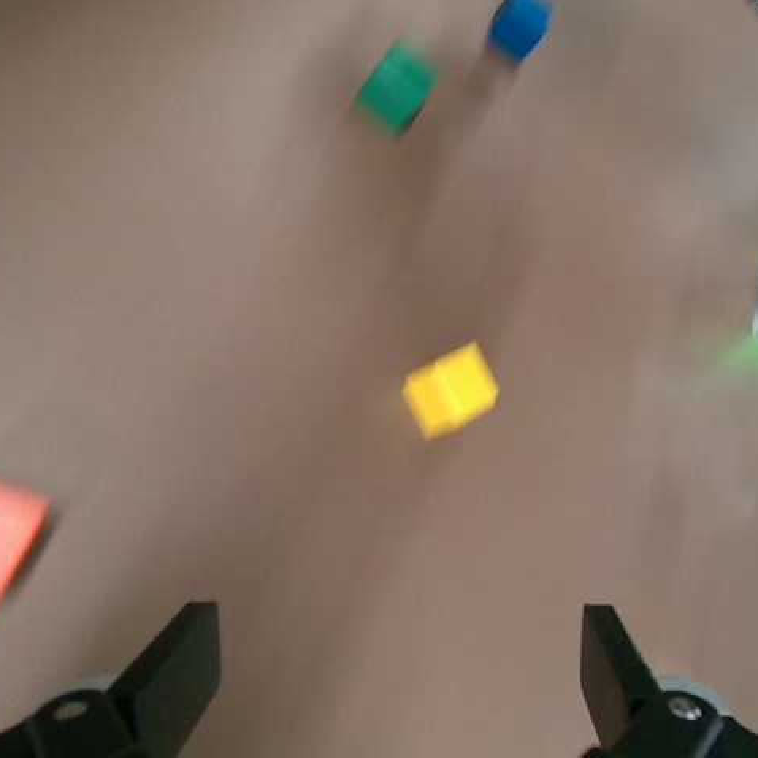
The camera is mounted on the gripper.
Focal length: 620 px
to get to the block at <449, 392>, which way does the gripper go and how far on each axis 15 millimeters right, 26 millimeters up and 335 millimeters forward in the gripper frame.
